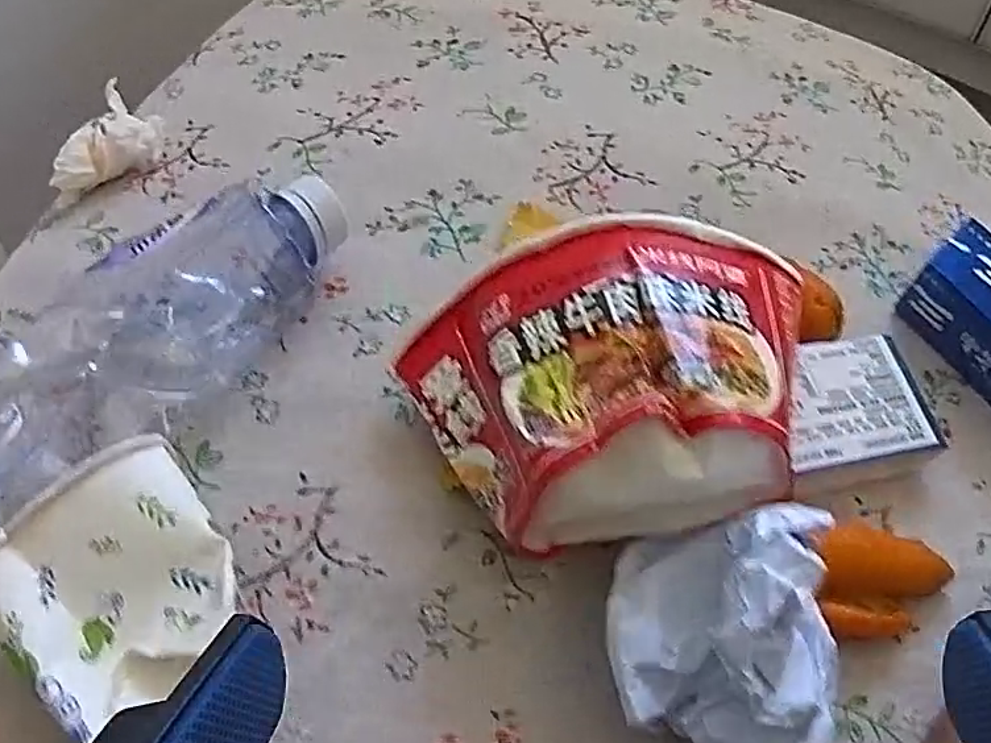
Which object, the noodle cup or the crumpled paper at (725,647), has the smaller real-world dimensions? the crumpled paper
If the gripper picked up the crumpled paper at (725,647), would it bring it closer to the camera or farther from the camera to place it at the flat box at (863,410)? farther
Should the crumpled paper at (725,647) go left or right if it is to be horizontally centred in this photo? left
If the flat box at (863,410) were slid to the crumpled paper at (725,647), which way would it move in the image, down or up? down
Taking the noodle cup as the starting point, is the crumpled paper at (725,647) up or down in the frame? down
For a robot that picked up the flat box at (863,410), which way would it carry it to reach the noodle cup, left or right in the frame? left
